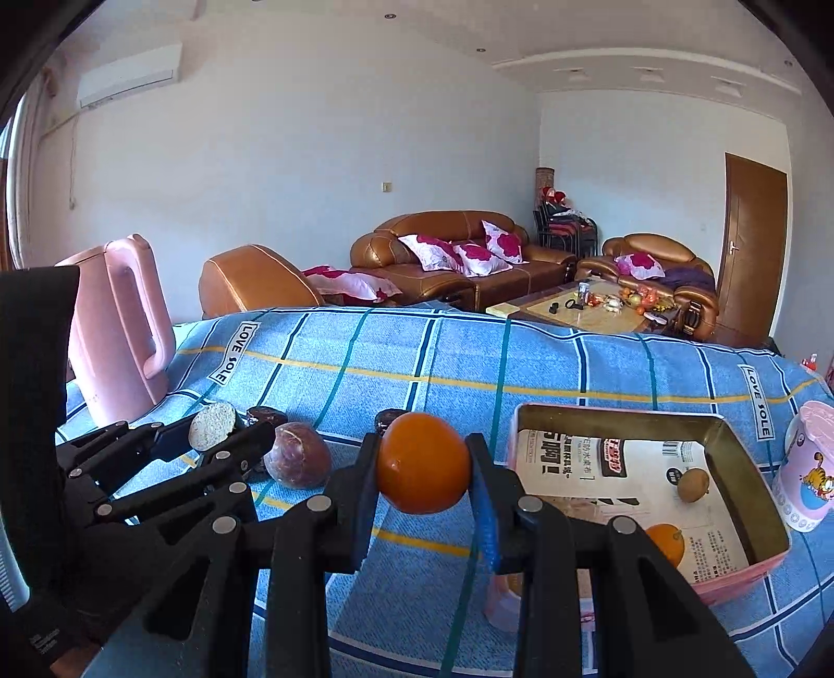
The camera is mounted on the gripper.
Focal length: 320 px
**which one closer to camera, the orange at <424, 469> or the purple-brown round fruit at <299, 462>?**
That's the orange.

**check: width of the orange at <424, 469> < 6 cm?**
Yes.

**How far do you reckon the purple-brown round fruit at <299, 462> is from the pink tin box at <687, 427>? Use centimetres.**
They're about 31.0 cm apart.

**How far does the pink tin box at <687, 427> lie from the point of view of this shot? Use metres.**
0.199 m.

